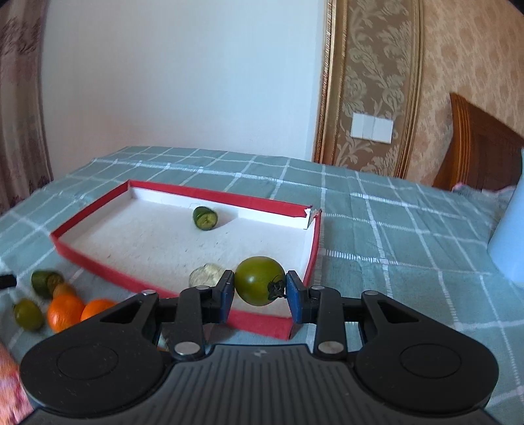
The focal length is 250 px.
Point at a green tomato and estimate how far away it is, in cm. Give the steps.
Pixel: (255, 273)
Endpoints: (245, 301), (270, 257)
Size in pixels = sqrt((270 - 245)**2 + (301 - 257)**2) = 51 px
Actual size ~ 2.9 cm
Depth = focal length * actual size / size in pixels = 250 * 2.9 / 51 = 14.2 cm
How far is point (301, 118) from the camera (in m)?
0.831
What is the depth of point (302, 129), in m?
0.852
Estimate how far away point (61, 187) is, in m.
0.429
